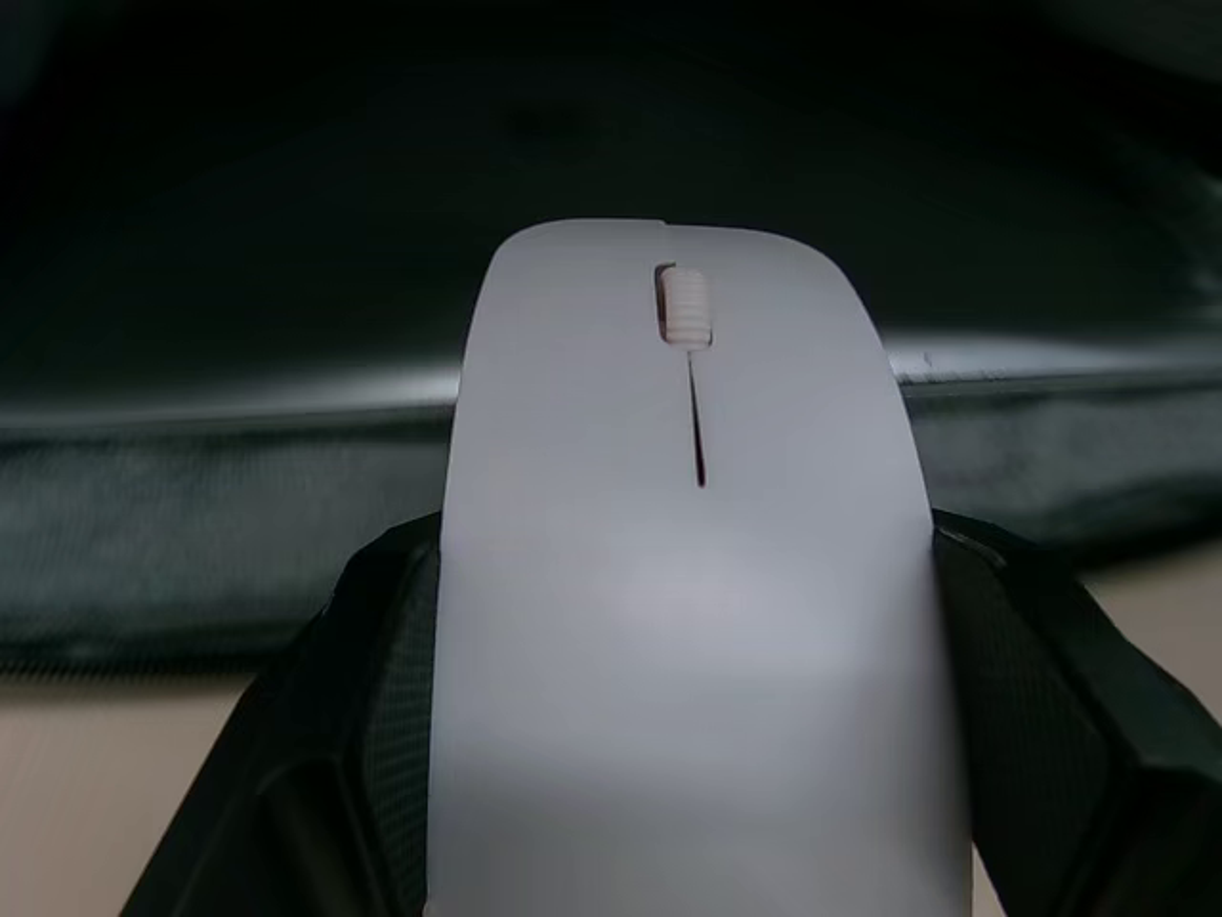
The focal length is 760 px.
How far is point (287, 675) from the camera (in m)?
0.067
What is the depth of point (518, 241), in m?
0.112
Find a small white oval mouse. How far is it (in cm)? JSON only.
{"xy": [694, 717], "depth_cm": 7.5}
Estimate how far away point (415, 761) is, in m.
0.070
